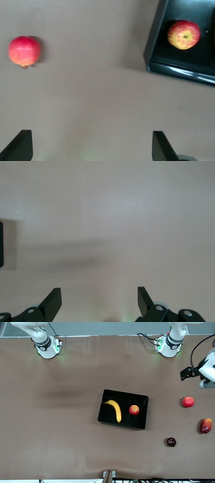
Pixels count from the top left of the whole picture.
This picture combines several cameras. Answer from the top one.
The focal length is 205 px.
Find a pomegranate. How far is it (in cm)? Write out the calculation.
Position in the image: (25, 51)
Endpoints: (10, 43), (39, 57)
Span in pixels = √((39 - 10)² + (57 - 43)²) = 32 px
Physical span ≈ 7.8 cm
Depth = focal length × physical span / span in pixels = 205 × 7.8 / 32 = 50.0 cm
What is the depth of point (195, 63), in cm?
58.3
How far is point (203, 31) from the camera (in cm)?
55.6
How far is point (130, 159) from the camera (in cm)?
68.0
